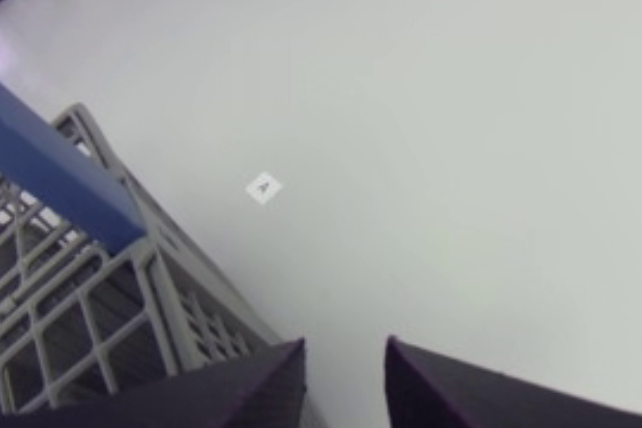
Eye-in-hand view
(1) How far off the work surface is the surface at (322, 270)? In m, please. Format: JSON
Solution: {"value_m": 0.000}
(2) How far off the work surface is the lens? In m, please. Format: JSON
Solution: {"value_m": 0.208}
